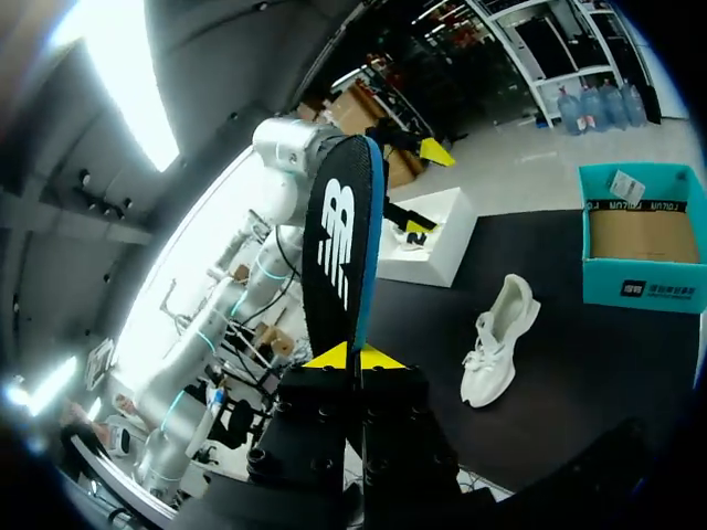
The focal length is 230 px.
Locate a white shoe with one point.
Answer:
[497, 337]

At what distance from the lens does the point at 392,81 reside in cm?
274.6

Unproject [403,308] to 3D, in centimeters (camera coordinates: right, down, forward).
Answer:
(16.2, 16.2, 76.5)

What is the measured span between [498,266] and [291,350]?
105.37 inches

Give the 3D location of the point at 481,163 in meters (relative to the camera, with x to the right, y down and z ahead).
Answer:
(1.493, -1.150, 2.328)

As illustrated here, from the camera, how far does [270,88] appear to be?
363.9 cm

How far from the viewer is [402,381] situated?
0.253ft

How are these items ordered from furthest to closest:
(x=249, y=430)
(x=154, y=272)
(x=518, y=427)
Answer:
(x=154, y=272) → (x=249, y=430) → (x=518, y=427)

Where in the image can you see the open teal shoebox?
(641, 248)

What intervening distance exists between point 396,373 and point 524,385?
46.1cm

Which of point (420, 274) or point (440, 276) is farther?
point (420, 274)

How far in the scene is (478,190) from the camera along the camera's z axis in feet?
6.833

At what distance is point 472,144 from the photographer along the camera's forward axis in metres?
2.758

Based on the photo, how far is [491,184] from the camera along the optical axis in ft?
6.522

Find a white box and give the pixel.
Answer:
(431,248)

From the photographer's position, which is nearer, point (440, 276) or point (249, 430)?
point (440, 276)

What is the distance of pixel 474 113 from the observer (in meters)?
3.115

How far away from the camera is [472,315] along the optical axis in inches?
21.61

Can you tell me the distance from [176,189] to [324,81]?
381.1 centimetres

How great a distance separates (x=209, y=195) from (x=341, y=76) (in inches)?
143.34
